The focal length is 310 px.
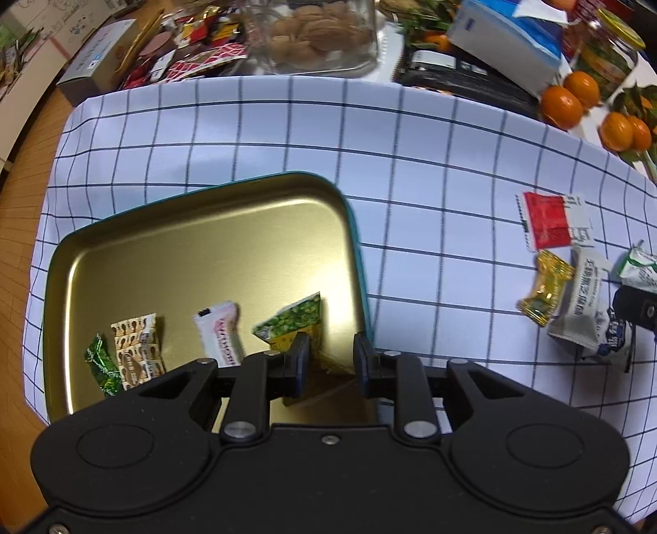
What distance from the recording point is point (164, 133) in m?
0.220

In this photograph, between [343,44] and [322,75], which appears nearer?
[343,44]

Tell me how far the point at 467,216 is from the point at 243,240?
17.0 cm

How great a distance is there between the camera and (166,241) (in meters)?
0.231

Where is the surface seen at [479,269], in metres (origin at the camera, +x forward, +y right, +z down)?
(0.202, 0.106, 0.001)

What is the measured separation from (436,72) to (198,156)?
21.8 cm

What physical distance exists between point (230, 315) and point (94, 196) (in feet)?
0.636

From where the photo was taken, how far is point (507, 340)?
0.612 ft

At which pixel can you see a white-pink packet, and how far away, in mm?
[221,333], 193 mm

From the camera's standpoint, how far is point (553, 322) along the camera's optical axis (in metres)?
0.181

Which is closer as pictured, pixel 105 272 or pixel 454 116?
pixel 454 116

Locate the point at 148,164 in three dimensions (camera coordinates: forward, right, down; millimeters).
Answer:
(222, -159, -89)

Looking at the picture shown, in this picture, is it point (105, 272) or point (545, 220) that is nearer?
point (545, 220)

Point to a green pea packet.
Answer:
[294,324]

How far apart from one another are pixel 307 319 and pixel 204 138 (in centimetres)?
17.0

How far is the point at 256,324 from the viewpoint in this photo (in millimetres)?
206

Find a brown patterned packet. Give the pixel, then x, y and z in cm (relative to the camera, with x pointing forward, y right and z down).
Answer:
(137, 349), at (19.0, -14.5, 6.1)

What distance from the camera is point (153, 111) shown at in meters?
0.216

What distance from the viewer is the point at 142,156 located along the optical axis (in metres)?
0.221

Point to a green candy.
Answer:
[100, 363]

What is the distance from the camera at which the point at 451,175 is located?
0.706ft
